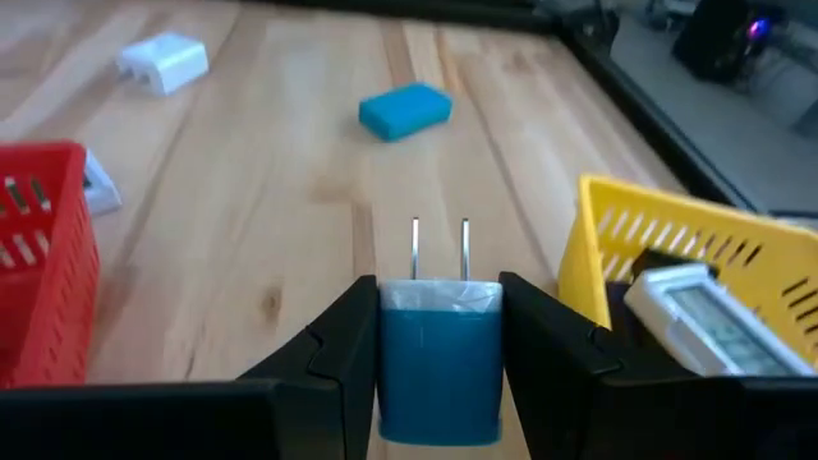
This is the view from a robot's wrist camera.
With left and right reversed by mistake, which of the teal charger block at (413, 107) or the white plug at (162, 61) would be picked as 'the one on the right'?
the white plug
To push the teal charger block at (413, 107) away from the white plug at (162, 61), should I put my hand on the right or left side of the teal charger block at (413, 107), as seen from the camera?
left
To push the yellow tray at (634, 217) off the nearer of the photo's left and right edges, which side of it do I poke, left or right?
left
